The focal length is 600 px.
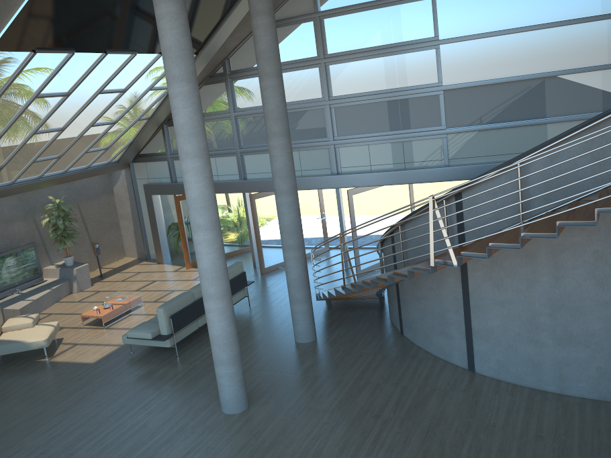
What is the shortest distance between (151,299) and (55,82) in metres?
5.41

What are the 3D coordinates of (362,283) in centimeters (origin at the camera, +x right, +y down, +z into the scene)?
(77, 72, 802)

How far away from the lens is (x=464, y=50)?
38.7ft

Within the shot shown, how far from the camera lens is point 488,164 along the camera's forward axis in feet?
39.0

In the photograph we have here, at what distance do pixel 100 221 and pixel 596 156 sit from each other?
14.0m

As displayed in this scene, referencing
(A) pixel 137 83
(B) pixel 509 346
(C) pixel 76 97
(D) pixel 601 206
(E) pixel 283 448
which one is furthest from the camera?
(A) pixel 137 83

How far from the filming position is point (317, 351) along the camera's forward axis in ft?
31.7

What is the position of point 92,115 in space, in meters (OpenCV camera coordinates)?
(-4.47, -2.37, 12.37)

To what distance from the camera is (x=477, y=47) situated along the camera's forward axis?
11692 mm

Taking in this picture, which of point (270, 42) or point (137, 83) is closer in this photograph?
point (270, 42)

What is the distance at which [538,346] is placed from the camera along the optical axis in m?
7.56

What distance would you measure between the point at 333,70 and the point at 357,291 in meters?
6.42

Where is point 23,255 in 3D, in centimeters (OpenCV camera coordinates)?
(-685, 64, 1436)

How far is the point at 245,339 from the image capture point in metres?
10.5

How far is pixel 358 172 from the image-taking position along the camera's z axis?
43.0 feet

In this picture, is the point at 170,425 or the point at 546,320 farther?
the point at 170,425

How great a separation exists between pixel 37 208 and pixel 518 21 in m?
12.1

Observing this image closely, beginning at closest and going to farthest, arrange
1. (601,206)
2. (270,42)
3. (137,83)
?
(601,206) < (270,42) < (137,83)

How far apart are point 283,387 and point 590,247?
4.49 meters

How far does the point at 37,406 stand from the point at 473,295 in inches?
261

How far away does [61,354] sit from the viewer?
1094 centimetres

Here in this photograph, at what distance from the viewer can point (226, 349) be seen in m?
7.84

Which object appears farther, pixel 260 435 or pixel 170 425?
pixel 170 425
